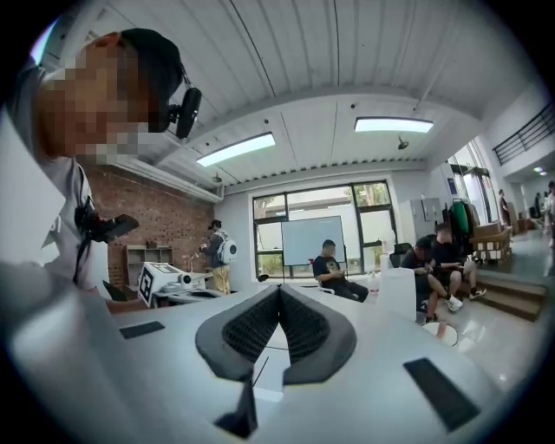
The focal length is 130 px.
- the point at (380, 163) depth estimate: 8 ft
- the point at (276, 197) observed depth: 11 ft
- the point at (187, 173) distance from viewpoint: 8 ft
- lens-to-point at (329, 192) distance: 10 ft
